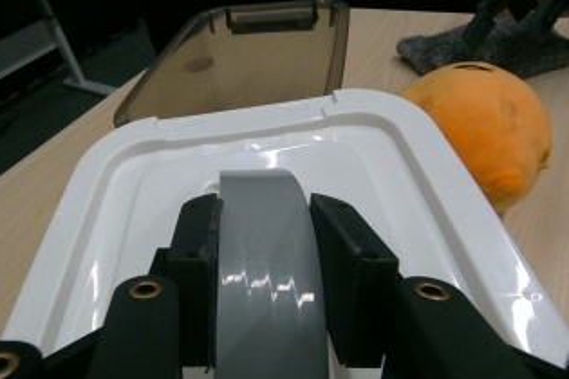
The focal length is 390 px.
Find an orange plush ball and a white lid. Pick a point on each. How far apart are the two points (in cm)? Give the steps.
Orange plush ball: pixel (488, 120), depth ~ 26.9 cm
White lid: pixel (389, 165), depth ~ 17.5 cm
Gap in the image plane ~ 11.5 cm
Depth gap = 26.9 - 17.5 = 9.4 cm
Total distance = sqrt(gap in the image plane**2 + depth gap**2) = sqrt(11.5**2 + 9.4**2) = 14.9 cm
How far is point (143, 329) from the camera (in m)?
0.060
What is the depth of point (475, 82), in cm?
28.5
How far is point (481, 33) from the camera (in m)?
0.396
